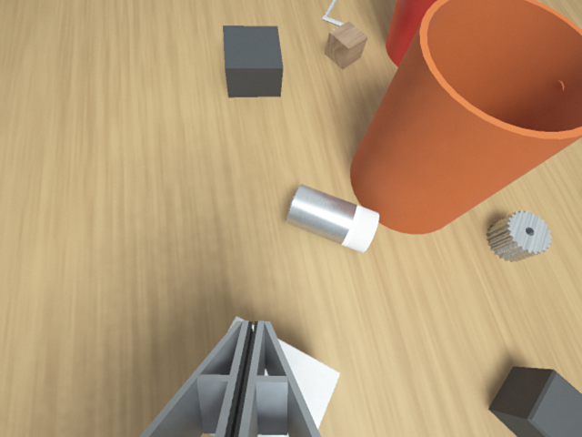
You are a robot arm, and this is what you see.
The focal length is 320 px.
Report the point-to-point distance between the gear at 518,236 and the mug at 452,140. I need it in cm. 10.6 centimetres
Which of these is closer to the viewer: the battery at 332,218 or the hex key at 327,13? the battery
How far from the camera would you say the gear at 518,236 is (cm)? 19.4 centimetres
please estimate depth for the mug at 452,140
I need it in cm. 12.9 centimetres
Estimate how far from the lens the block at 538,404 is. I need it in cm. 15.0 centimetres
